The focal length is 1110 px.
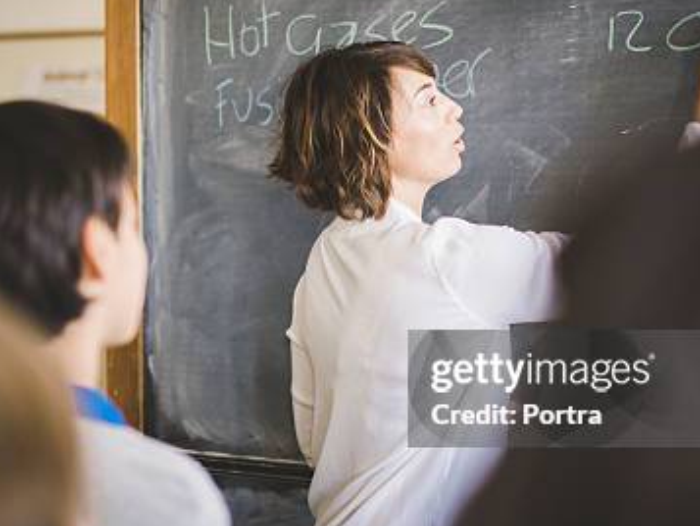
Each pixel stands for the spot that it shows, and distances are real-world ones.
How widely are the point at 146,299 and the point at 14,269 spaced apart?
4.49 ft

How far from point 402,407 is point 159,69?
1015 millimetres

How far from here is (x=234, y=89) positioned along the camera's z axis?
2.27 meters

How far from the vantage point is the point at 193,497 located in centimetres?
90

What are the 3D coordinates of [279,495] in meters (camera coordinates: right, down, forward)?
(-0.14, 0.47, 2.26)

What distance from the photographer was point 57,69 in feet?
8.69

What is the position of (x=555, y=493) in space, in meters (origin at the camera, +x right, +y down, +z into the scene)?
(0.11, 0.12, 0.60)

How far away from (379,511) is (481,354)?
0.31 metres

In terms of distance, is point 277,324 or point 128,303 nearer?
point 128,303

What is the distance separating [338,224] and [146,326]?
0.75m

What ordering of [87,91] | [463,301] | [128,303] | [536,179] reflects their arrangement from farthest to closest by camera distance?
[87,91]
[536,179]
[463,301]
[128,303]

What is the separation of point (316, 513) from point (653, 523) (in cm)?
130

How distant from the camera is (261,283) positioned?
2.27 m

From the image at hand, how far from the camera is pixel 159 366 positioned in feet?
7.83

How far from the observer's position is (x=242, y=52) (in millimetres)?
2261

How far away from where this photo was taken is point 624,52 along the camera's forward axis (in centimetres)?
192

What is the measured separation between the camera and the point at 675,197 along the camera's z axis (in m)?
0.58

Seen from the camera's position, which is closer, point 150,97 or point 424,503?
point 424,503

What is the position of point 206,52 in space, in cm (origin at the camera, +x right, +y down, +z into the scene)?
(-30, -44, 229)

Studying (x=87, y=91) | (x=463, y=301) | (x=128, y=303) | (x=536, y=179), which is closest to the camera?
(x=128, y=303)

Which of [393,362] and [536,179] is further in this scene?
[536,179]

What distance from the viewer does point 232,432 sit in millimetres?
2316

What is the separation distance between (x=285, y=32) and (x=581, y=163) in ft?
2.15
